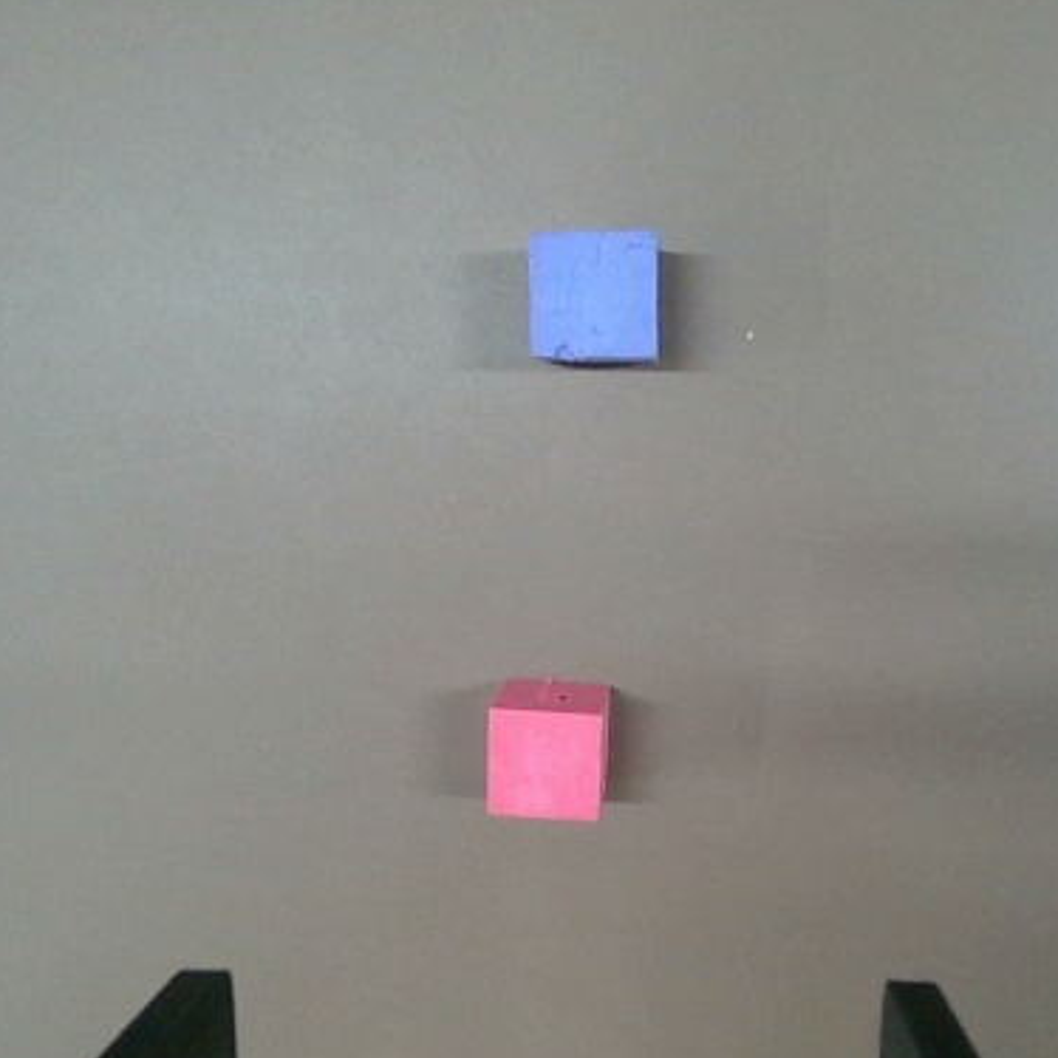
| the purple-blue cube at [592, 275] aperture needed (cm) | 6.1 |
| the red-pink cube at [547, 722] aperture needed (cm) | 6.1 |
